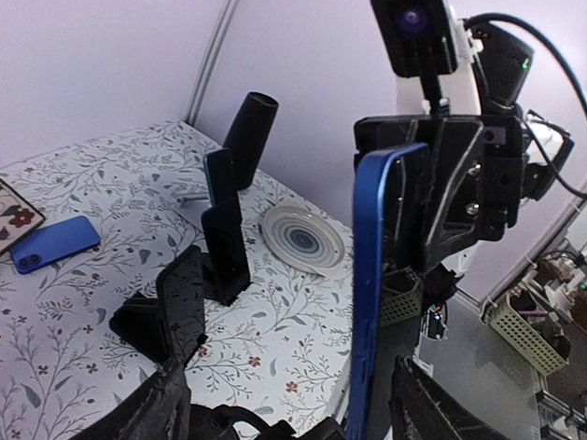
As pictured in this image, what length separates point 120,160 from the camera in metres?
0.612

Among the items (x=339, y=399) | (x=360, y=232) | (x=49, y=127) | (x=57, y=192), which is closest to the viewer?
(x=360, y=232)

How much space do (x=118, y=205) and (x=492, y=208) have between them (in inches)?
22.09

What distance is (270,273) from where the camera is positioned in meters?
0.557

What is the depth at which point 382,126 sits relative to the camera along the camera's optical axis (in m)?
0.162

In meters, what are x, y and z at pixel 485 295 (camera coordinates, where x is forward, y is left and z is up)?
(0.765, -0.538, -0.214)

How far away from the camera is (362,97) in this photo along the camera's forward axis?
0.706m

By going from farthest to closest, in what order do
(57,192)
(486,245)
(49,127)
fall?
(486,245), (49,127), (57,192)

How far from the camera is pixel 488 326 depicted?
28.27 inches

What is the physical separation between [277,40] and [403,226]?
0.787m

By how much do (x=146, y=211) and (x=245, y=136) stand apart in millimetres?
251

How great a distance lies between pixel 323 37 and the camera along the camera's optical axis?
684mm

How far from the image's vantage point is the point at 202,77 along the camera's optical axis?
0.838 meters

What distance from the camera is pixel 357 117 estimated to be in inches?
28.74

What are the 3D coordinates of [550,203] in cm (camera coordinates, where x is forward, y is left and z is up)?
(60.6, -62.9, 3.7)

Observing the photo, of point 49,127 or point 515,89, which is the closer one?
point 515,89

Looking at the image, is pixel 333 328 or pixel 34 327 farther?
pixel 333 328

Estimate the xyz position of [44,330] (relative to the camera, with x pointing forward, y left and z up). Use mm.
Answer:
(293, 307, -138)

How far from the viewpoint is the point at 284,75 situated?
0.766 m

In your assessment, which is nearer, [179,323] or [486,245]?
[179,323]

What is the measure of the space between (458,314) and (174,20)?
1.001m

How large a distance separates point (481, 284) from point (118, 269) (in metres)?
0.854

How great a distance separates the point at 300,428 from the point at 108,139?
711 mm
